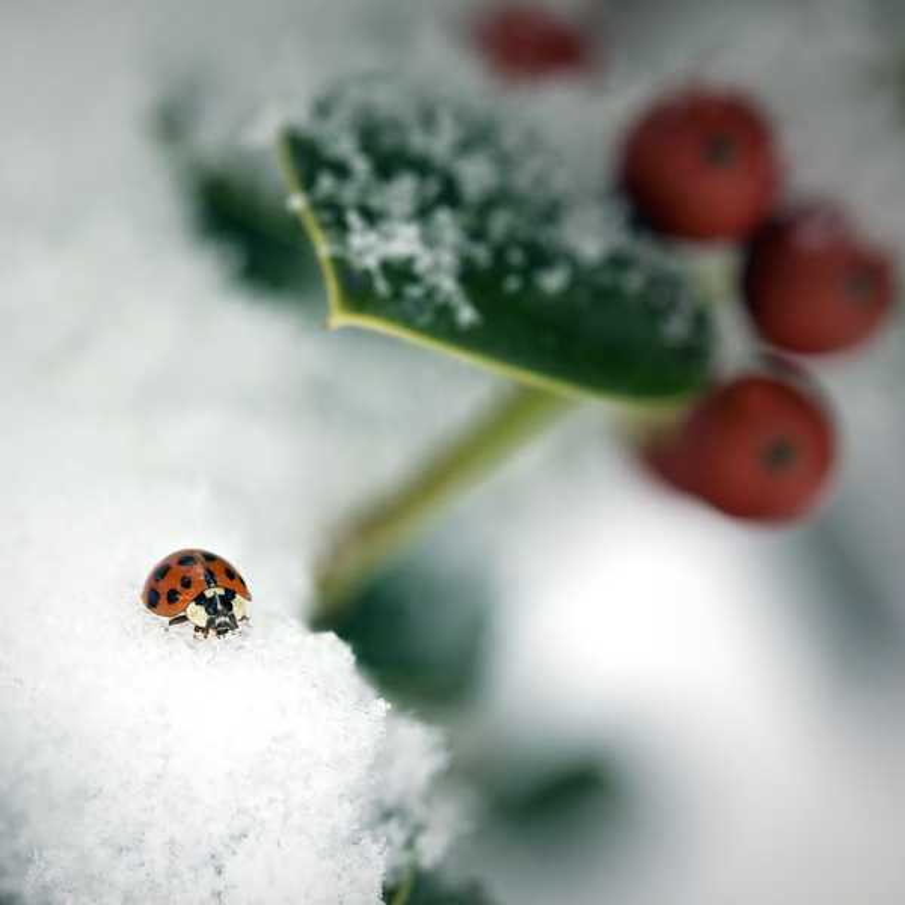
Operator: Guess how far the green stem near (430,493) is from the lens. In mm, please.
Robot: 103 mm.
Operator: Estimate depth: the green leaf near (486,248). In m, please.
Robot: 0.092 m.
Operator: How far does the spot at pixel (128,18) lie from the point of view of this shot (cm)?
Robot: 11.4 cm.
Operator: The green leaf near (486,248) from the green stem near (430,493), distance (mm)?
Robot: 17 mm.
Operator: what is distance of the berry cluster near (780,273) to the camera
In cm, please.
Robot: 9.8 cm.
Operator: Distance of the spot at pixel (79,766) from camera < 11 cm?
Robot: Yes.
